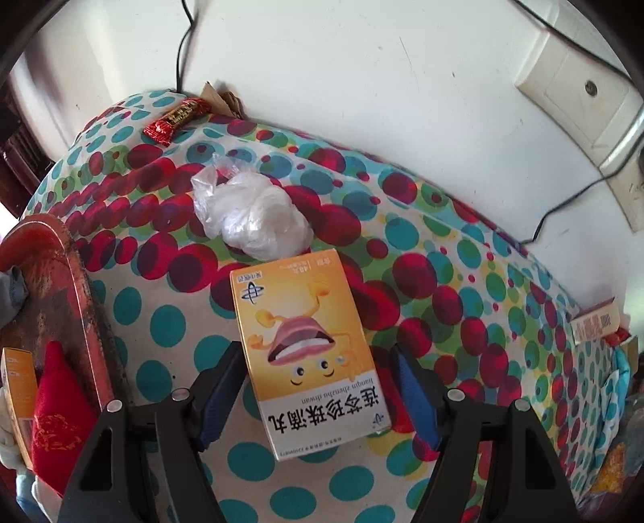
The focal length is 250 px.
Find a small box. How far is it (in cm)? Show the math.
Location: (312, 369)
Edges: (248, 368), (364, 335)
Size in pixels = √((364 − 248)² + (368 − 335)²) = 121 px
Actual size ≈ 4.9 cm
Depth = focal length × actual size / size in pixels = 250 × 4.9 / 121 = 10.1 cm
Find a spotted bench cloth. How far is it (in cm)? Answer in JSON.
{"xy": [439, 282], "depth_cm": 14.9}
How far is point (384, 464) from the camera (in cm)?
10.4
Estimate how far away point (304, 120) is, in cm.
17.5
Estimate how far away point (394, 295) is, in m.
0.14
